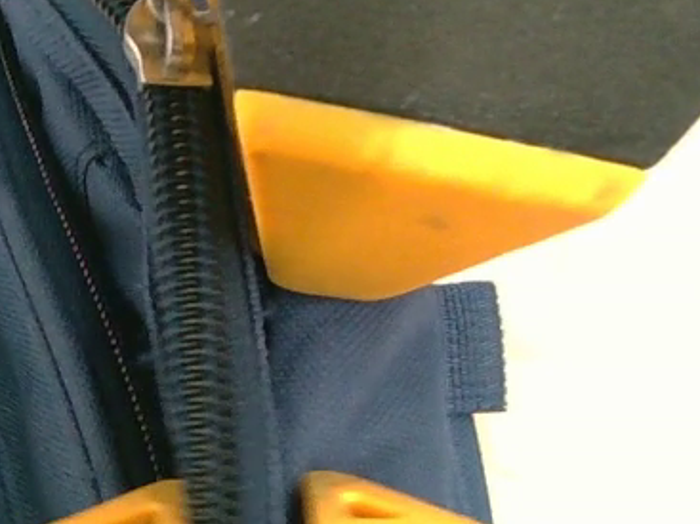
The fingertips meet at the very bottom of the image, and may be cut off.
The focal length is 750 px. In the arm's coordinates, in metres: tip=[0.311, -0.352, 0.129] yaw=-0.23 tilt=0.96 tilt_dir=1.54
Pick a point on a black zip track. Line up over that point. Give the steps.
Black zip track: at (201, 302)
Going straight down, the gripper lands at: (256, 519)
Gap right in the picture ~ 0.000 m
Gap up in the picture ~ 0.021 m
Picture right, in the arm's axes = (cos(yaw), sin(yaw)) = (cos(-0.23), sin(-0.23)) = (0.974, -0.228)
Picture up, in the arm's axes = (-sin(yaw), cos(yaw)) = (0.228, 0.974)
Move = gap right * picture right + gap up * picture up = 0.000 * (0.974, -0.228) + 0.021 * (0.228, 0.974) = (0.005, 0.020) m
Target = tip + move = (0.311, -0.352) + (0.005, 0.020) = (0.316, -0.332) m
Length of the move = sqrt(0.005**2 + 0.020**2) = 0.021 m
Lined up before moving (within 0.02 m)? 0.021 >= 0.02, so no
